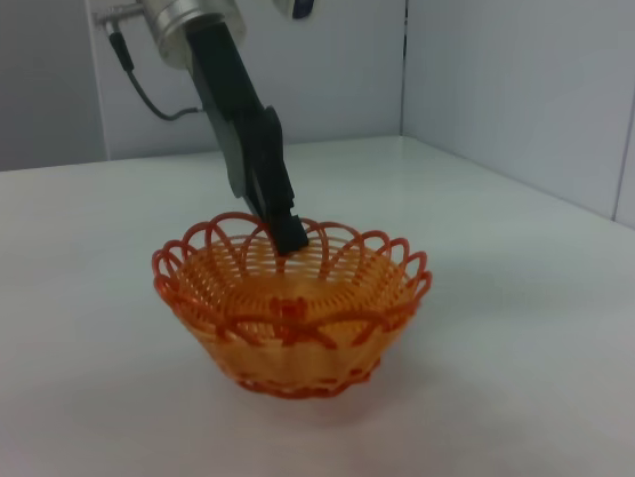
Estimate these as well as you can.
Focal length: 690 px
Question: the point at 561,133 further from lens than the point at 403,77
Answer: no

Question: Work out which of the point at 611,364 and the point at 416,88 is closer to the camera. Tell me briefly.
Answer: the point at 611,364

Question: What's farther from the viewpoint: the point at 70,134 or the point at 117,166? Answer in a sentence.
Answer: My answer is the point at 70,134.

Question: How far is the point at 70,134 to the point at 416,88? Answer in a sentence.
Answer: I'd say 0.527 m.

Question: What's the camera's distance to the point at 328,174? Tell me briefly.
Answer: Around 0.781 m.

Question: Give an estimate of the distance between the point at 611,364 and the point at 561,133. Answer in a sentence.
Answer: The distance is about 0.334 m.

